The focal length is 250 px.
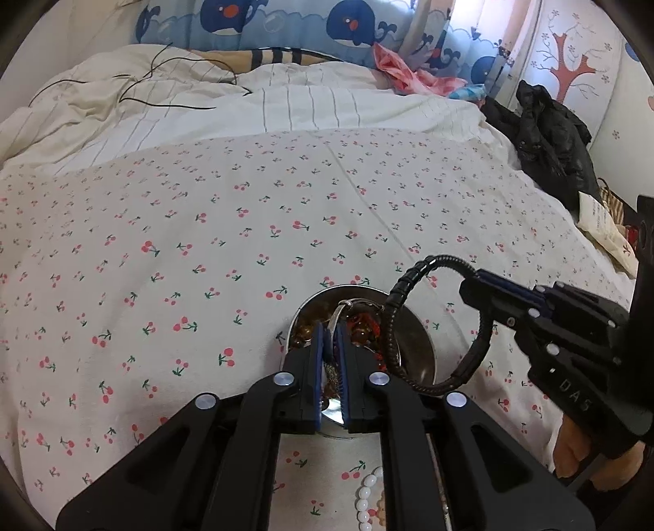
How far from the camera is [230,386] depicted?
149 mm

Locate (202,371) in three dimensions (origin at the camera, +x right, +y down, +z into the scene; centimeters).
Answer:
(-8.5, 7.2, 14.9)

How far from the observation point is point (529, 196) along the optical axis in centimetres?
45.6

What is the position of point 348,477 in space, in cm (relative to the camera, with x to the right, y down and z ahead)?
(1.6, 14.2, 12.4)

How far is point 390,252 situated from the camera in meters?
0.256

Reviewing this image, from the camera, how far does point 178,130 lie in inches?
13.91

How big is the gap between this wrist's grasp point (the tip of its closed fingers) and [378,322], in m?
0.050

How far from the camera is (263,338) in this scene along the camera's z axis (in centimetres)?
17.7

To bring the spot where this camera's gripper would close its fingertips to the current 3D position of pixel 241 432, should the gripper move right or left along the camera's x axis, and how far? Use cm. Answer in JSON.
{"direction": "left", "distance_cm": 2.2}

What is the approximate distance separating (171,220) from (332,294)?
0.606 feet

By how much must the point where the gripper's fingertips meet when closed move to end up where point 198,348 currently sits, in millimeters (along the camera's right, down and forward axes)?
(-91, 24, 28)

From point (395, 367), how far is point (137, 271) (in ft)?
0.703

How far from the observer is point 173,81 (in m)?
0.450

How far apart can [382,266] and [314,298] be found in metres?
0.107

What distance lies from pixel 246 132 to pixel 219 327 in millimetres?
372

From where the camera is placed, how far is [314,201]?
294mm

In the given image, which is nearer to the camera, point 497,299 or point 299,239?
point 497,299

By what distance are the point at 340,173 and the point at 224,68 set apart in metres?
0.656

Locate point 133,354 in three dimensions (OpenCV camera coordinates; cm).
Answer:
(-14.3, 6.6, 13.9)

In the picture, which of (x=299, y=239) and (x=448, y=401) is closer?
(x=448, y=401)

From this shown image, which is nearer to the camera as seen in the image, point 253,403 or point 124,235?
point 253,403

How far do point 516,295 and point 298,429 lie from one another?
5.00 inches

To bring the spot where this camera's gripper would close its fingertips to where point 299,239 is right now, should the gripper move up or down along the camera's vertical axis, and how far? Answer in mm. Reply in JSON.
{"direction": "up", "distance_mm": 62}

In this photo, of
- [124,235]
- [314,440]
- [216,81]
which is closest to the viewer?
[314,440]

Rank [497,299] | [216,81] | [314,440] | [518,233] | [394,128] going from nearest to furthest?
[497,299]
[314,440]
[518,233]
[394,128]
[216,81]

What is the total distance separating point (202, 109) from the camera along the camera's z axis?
0.411m

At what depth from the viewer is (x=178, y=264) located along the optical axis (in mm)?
198
